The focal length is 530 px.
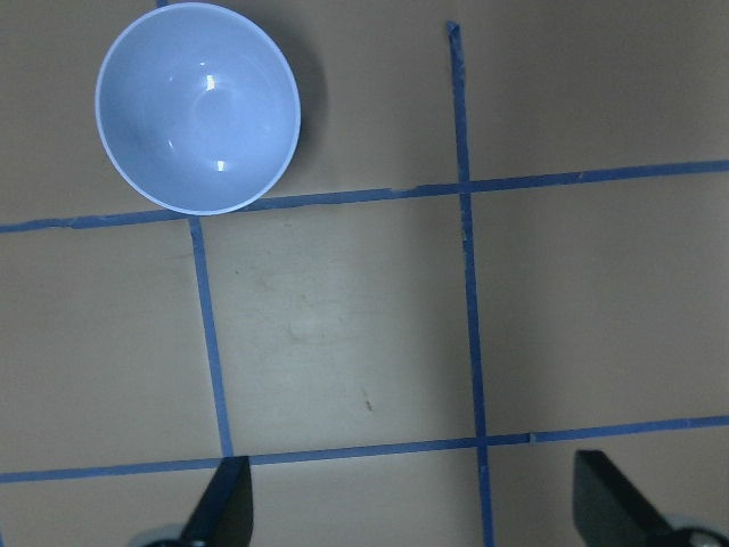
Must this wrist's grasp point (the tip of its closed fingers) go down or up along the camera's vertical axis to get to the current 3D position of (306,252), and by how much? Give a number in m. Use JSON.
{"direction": "up", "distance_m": 0.078}

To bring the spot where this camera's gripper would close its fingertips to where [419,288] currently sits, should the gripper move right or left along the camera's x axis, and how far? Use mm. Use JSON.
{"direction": "right", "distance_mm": 35}

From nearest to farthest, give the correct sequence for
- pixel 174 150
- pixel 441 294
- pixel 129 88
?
1. pixel 129 88
2. pixel 174 150
3. pixel 441 294

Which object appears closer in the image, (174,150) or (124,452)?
(174,150)

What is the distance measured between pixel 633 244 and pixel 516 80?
0.586 feet

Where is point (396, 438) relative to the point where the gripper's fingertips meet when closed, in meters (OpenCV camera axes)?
(0.015, 0.097, 0.341)

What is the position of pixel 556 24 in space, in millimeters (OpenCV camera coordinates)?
(158, -211, 442)

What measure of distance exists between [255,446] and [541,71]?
424 millimetres

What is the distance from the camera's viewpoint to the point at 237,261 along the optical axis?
0.474 meters

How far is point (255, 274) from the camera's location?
18.74 inches

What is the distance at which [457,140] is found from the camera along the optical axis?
18.02 inches

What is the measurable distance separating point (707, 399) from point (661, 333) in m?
0.081

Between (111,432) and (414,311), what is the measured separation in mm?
308

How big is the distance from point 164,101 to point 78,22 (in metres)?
0.106

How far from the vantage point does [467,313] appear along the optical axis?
482 mm

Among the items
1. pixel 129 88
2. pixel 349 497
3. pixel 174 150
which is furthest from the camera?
pixel 349 497

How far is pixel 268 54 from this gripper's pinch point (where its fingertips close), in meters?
0.327

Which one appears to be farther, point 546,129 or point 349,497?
point 349,497

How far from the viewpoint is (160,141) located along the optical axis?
43.3 centimetres

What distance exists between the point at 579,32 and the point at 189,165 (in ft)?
1.133

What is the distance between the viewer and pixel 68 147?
45.8 cm

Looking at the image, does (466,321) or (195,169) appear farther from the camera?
(466,321)

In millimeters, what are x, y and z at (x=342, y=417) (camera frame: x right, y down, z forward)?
(-24, 134, 498)

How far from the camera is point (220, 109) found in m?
0.442

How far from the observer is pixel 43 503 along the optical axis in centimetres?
51.0

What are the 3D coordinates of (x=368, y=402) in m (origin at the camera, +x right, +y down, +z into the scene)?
(0.001, 0.119, 0.495)

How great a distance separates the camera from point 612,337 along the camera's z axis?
0.485 meters
